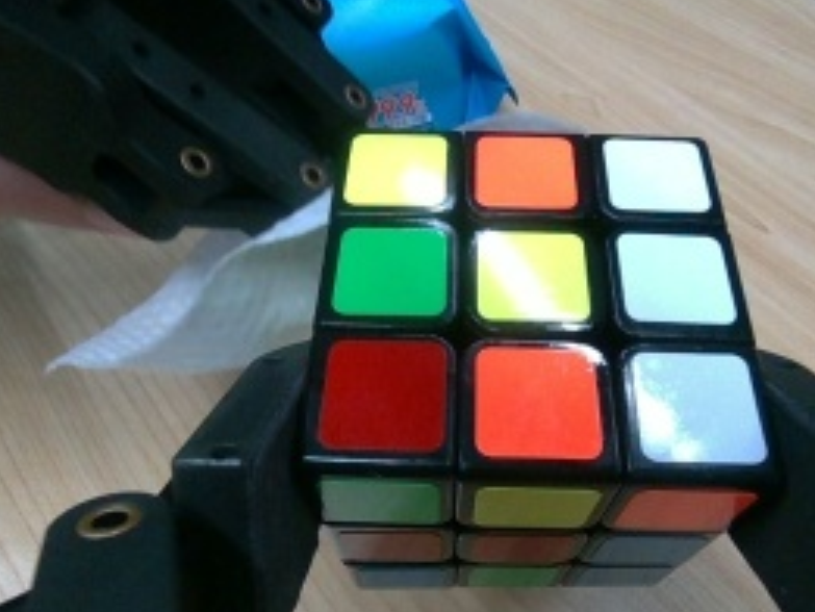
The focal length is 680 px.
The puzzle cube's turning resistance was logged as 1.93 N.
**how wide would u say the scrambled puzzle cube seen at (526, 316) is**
About 4.9 cm, judging by the image.

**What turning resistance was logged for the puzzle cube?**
The logged turning resistance was 1.93 N.

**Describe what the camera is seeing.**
A puzzle cube with black edges and colored squares sits in front of the camera, with black mechanical parts on both sides of it. Behind it are a thin white sheet and a shiny blue item. Everything is above a light wood-look surface.

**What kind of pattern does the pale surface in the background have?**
Light wood grain

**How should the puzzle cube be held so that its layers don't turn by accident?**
Grip it evenly on two opposite faces with light, steady pressure.

